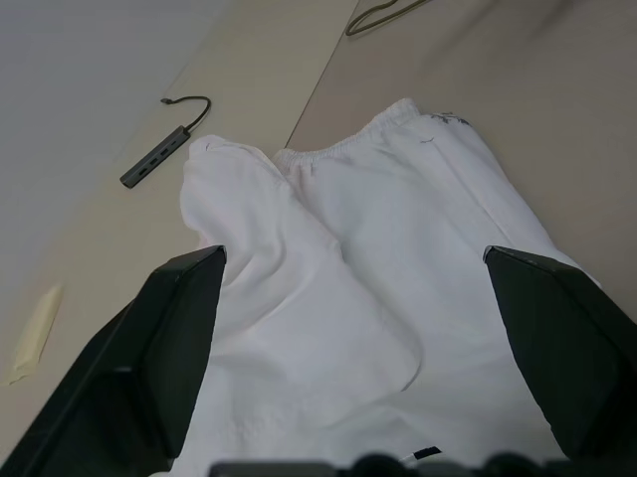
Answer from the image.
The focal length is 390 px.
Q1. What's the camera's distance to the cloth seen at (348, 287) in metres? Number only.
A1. 0.227

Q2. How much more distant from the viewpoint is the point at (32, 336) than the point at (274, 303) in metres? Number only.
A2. 0.196

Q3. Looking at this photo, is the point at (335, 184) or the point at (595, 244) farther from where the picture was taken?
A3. point at (335, 184)

